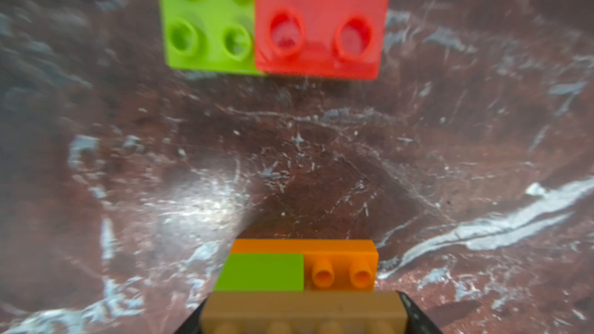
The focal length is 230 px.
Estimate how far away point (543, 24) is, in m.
0.082
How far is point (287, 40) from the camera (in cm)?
5.6
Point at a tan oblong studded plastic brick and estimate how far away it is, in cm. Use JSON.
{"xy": [350, 327], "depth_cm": 6.9}
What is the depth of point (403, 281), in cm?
11.5
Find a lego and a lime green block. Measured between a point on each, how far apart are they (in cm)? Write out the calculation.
Lego: pixel (321, 10), depth ≈ 5.5 cm
Lime green block: pixel (252, 272), depth ≈ 8.8 cm
Difference in the image plane ≈ 7.5 cm
Depth difference = 8.8 - 5.5 = 3.3 cm
Distance = sqrt(difference in the image plane^2 + depth difference^2) = sqrt(7.5^2 + 3.3^2) = 8.2 cm
